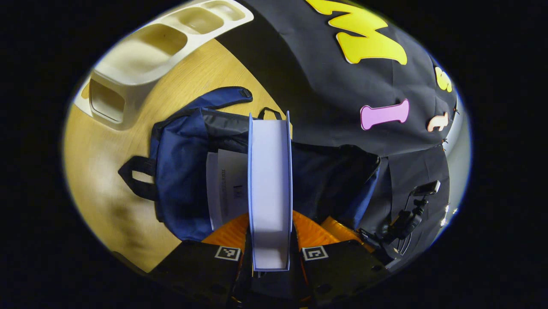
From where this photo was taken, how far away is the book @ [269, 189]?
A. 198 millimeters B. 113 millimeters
B

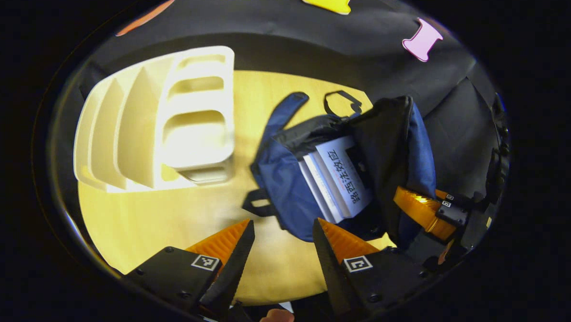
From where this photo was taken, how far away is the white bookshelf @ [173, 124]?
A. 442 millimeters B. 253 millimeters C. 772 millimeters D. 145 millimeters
D

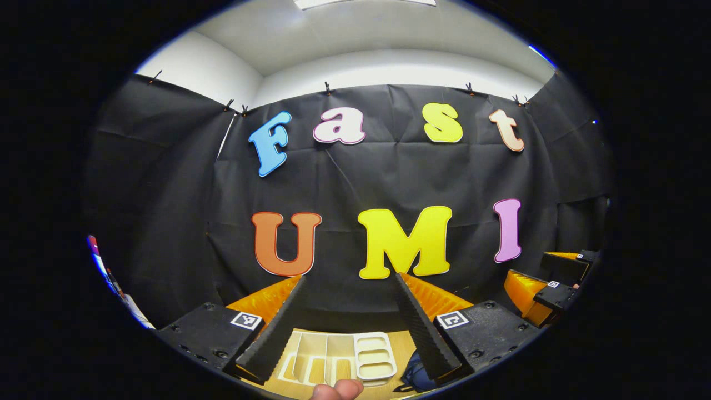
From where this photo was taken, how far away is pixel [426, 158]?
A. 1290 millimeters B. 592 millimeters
B

